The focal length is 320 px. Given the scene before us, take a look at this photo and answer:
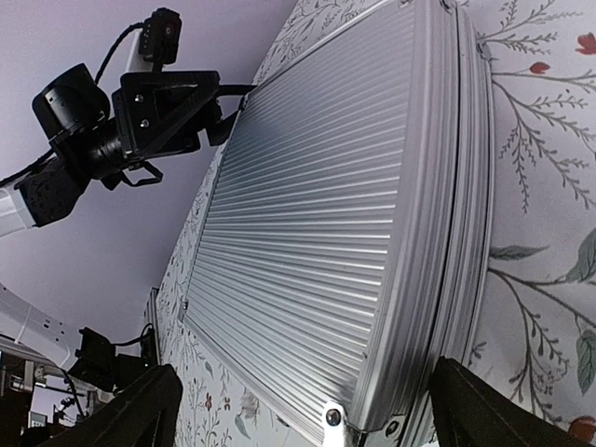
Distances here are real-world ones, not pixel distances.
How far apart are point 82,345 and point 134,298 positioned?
237 millimetres

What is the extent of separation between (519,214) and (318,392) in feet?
0.368

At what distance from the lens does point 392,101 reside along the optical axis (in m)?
0.129

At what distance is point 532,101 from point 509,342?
0.371 ft

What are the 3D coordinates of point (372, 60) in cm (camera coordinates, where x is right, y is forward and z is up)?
(3.8, 15.0, 8.4)

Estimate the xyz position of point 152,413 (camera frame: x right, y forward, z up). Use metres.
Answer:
(-0.046, 0.080, -0.060)

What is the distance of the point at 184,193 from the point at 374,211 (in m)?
0.542

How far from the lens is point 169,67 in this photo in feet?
1.608

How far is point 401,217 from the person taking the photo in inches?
3.86

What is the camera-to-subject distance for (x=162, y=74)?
0.209 m

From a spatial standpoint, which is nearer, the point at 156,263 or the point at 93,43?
the point at 93,43

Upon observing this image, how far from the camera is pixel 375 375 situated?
0.084 metres

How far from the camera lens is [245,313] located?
0.174 meters

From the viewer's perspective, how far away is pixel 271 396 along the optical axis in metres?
0.131

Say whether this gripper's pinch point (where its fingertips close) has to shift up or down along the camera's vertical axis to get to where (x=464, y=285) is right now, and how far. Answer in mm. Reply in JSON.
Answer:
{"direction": "up", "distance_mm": 29}

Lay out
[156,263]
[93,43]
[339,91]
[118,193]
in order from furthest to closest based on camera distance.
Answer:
[156,263] → [118,193] → [93,43] → [339,91]

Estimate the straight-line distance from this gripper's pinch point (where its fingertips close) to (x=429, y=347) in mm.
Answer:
43

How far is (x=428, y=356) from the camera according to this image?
9.4 centimetres

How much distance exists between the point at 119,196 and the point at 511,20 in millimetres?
623

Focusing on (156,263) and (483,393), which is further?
(156,263)

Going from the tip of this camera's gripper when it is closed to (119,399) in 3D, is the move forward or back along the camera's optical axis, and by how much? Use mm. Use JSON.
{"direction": "back", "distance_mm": 25}

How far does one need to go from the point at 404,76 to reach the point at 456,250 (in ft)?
0.262

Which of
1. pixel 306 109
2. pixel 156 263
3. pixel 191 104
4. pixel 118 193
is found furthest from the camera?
pixel 156 263

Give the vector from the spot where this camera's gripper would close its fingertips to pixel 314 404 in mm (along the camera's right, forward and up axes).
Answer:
(4, 14, -18)

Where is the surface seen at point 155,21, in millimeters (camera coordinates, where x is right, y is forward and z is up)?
(-132, 230, 182)

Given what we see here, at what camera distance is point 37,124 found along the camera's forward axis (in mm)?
414

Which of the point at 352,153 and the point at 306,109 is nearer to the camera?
the point at 352,153
